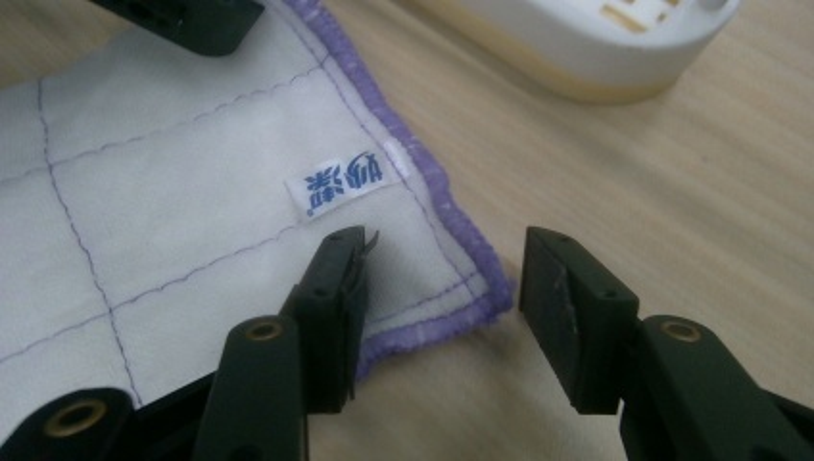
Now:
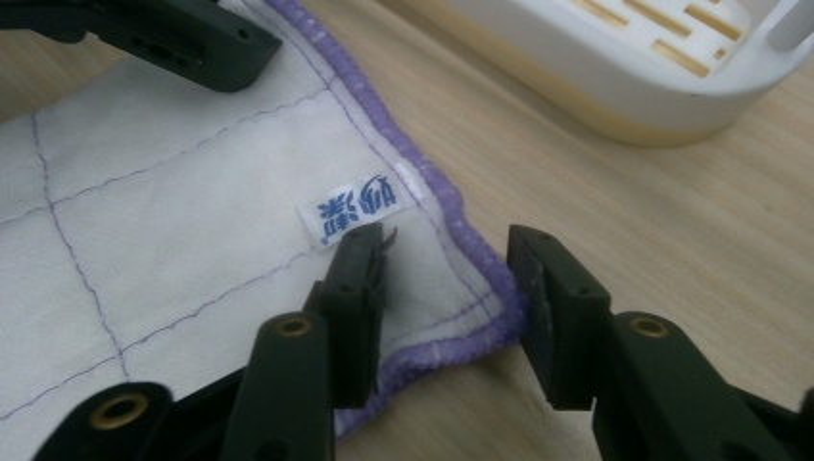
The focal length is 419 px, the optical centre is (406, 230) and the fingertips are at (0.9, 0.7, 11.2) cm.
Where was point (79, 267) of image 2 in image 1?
[74, 227]
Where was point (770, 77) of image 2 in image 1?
[700, 35]
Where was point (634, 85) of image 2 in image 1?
[580, 41]
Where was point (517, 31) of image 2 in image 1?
out of view
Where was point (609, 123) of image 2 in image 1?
[562, 82]
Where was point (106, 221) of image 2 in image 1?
[102, 185]
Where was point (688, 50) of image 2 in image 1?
[633, 15]
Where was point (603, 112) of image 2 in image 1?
[556, 71]
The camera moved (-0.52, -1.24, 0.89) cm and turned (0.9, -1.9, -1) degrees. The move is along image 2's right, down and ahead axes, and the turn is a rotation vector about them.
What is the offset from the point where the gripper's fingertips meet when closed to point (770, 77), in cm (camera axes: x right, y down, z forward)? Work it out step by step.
In image 1: (700, 35)
Lens distortion: small
Corrected for the turn = (700, 35) rotated by (-0.9, 1.9, 1) degrees = (722, 44)
Shift in x = 722 - 770 = -48 px
Pixels from centre = 722 - 406 = 316 px
Depth = (focal length × move right - pixels from centre × move ahead) / shift = (419 × (-0.52) - 316 × 0.89) / (-48) = (-217.88 - 281.24) / (-48) = -499.12 / (-48) = 10.4 cm
Right of the camera = (x - centre x) × depth / focal length = (770 - 406) × 10.4 / 419 = 9.0 cm
Down from the camera = (y - centre y) × depth / focal length = (77 - 230) × 10.4 / 419 = -3.8 cm
Offset = (right, down, depth) - fingertips = (9.0, -3.8, 10.4) - (0.9, 0.7, 11.2) = (8.1, -4.5, -0.8) cm
Would the fingertips close on that exact spot? no
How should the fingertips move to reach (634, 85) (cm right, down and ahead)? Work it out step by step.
In image 1: (580, 41)
Lens distortion: small
Corrected for the turn = (580, 41) rotated by (-0.9, 1.9, 1) degrees = (599, 49)
Shift in y = 49 - 85 = -36 px
Pixels from centre = 49 - 230 = -181 px
Depth = (focal length × move down - pixels from centre × move ahead) / shift = (419 × (-1.24) - (-181) × 0.89) / (-36) = (-519.56 - (-161.09)) / (-36) = -358.47 / (-36) = 10.0 cm
Right of the camera = (x - centre x) × depth / focal length = (634 - 406) × 10.0 / 419 = 5.4 cm
Down from the camera = (y - centre y) × depth / focal length = (85 - 230) × 10.0 / 419 = -3.5 cm
Offset = (right, down, depth) - fingertips = (5.4, -3.5, 10.0) - (0.9, 0.7, 11.2) = (4.5, -4.2, -1.2) cm
Would the fingertips close on that exact spot? no
